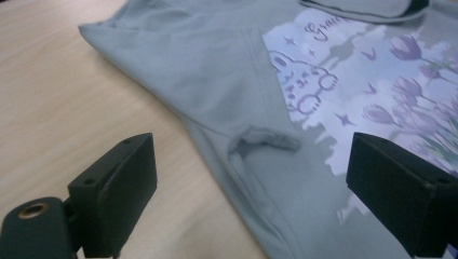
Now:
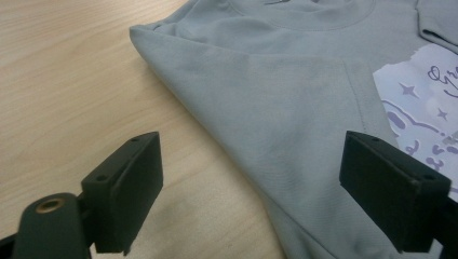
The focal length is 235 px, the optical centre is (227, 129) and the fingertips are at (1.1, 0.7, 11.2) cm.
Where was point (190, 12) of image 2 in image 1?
[127, 12]
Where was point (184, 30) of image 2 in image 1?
[122, 24]
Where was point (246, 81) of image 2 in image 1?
[169, 50]
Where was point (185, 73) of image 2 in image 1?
[122, 50]
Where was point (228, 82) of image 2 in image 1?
[154, 52]
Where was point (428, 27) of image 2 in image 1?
out of view
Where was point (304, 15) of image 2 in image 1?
[213, 2]
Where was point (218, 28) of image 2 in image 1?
[147, 19]
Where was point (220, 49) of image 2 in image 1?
[149, 32]
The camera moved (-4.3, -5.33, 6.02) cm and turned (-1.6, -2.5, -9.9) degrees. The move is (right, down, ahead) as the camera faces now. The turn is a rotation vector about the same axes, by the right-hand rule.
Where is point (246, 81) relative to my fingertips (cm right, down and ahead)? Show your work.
Match in image 1: (169, 50)
Lens distortion: small
Corrected for the turn = (169, 50) rotated by (1.6, 2.5, 9.9) degrees = (194, 35)
Shift in x = 194 - 246 = -52 px
Pixels from centre = 194 - 227 = -33 px
Depth = (focal length × move right - pixels from centre × move ahead) / shift = (235 × (-4.3) - (-33) × 6.02) / (-52) = (-1010.5 - (-198.66)) / (-52) = -811.84 / (-52) = 15.6 cm
Right of the camera = (x - centre x) × depth / focal length = (246 - 227) × 15.6 / 235 = 1.3 cm
Down from the camera = (y - centre y) × depth / focal length = (81 - 129) × 15.6 / 235 = -3.2 cm
From the fingertips = (right, down, depth) - fingertips = (1.3, -3.2, 15.6) - (1.1, 0.7, 11.2) = (0.2, -3.9, 4.4) cm
Between the fingers? no
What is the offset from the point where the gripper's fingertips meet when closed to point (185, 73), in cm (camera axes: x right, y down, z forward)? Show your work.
Match in image 1: (122, 50)
Lens distortion: small
Corrected for the turn = (122, 50) rotated by (1.6, 2.5, 9.9) degrees = (148, 28)
Shift in y = 28 - 73 = -45 px
Pixels from centre = 28 - 129 = -101 px
Depth = (focal length × move down - pixels from centre × move ahead) / shift = (235 × (-5.33) - (-101) × 6.02) / (-45) = (-1252.55 - (-608.02)) / (-45) = -644.53 / (-45) = 14.3 cm
Right of the camera = (x - centre x) × depth / focal length = (185 - 227) × 14.3 / 235 = -2.6 cm
Down from the camera = (y - centre y) × depth / focal length = (73 - 129) × 14.3 / 235 = -3.4 cm
From the fingertips = (right, down, depth) - fingertips = (-2.6, -3.4, 14.3) - (1.1, 0.7, 11.2) = (-3.7, -4.1, 3.1) cm
Between the fingers? no
